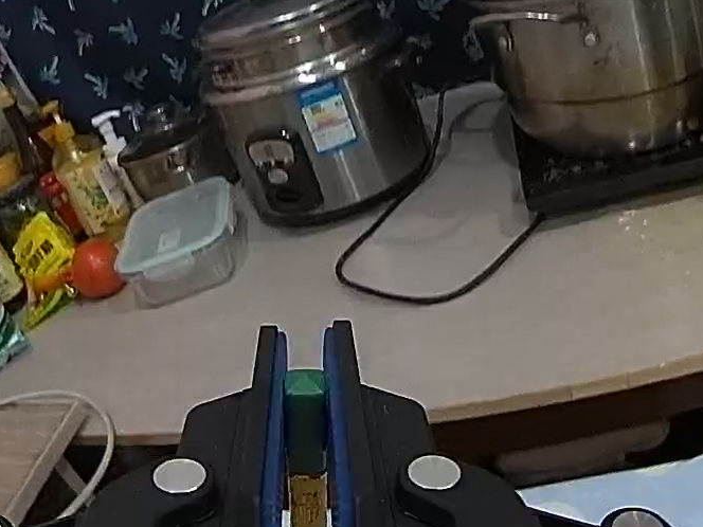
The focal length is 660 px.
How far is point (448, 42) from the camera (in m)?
0.971
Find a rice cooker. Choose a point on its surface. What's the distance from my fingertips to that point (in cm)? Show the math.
Where the fingertips would meet: at (312, 366), depth: about 12.9 cm
Rice cooker: at (305, 88), depth: about 70.7 cm
Forward = object depth - fingertip depth = 70.7 - 12.9 = 57.8 cm
Right of the fingertips: about -0.3 cm
Down from the fingertips: about -14.2 cm
Distance = sqrt(forward^2 + right^2 + down^2) = sqrt(57.8^2 + (-0.3)^2 + (-14.2)^2) = 59.5 cm
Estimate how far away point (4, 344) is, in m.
0.757
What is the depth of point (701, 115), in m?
0.567
